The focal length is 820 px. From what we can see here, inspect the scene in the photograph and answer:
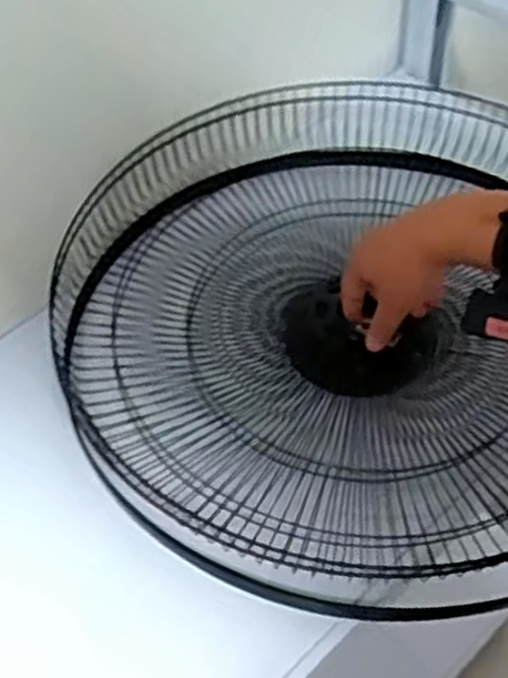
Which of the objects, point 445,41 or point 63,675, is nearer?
point 63,675

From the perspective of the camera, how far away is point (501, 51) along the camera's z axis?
0.872 meters

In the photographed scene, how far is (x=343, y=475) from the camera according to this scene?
0.602 meters

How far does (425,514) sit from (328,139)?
1.343 ft

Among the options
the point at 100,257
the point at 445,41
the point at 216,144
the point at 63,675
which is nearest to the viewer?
the point at 63,675

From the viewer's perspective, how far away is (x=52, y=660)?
0.642m

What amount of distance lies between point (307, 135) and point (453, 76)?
228 mm

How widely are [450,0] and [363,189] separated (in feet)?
0.657

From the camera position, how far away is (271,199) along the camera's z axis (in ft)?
2.627

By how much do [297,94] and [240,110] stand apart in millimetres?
57

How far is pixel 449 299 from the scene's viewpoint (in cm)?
61.9

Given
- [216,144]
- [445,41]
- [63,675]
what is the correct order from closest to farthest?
[63,675]
[216,144]
[445,41]

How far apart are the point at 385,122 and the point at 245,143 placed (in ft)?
0.461

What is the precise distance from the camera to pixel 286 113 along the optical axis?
2.649ft

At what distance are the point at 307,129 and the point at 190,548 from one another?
1.455ft

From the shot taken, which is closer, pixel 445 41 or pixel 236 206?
pixel 236 206

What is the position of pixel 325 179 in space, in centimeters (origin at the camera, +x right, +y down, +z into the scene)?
(7.4, -16.1, 86.3)

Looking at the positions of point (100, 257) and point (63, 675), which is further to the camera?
point (100, 257)

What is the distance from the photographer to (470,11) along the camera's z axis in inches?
33.45

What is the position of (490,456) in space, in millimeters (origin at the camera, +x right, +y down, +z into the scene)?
(180, 90, 617)

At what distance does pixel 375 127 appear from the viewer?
2.742 feet

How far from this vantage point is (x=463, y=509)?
1.908ft

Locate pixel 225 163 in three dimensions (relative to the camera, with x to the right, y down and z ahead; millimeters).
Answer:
(-27, -165, 808)
